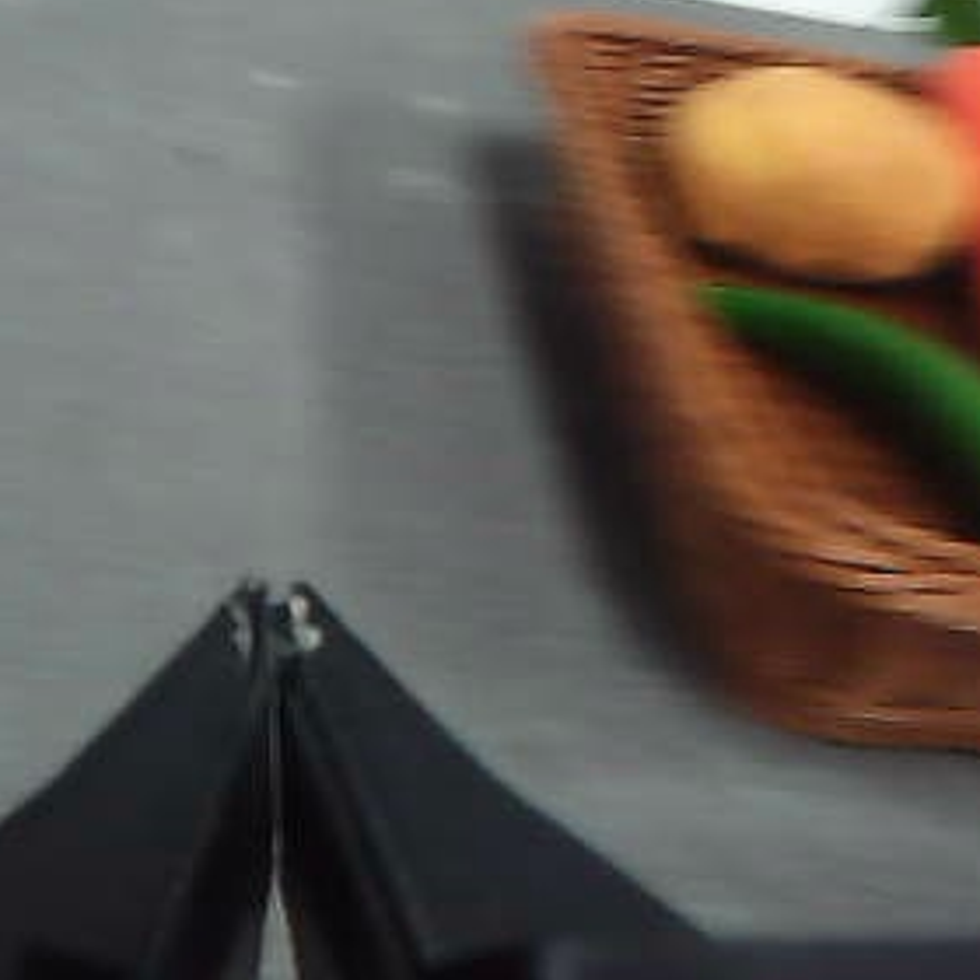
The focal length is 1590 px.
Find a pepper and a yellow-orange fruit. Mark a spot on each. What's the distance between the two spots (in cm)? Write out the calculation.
Pepper: pixel (950, 425), depth ≈ 38.6 cm
Yellow-orange fruit: pixel (827, 169), depth ≈ 46.1 cm
Offset in the image plane ≈ 6.9 cm
Depth offset = 46.1 - 38.6 = 7.5 cm
Distance = √(offset in the image plane² + depth offset²) = √(6.9² + 7.5²) = 10.2 cm
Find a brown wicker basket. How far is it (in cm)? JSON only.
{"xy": [775, 491], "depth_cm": 28.9}
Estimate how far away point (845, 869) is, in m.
0.30
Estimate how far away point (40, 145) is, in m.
0.49
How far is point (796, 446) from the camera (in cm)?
40.8
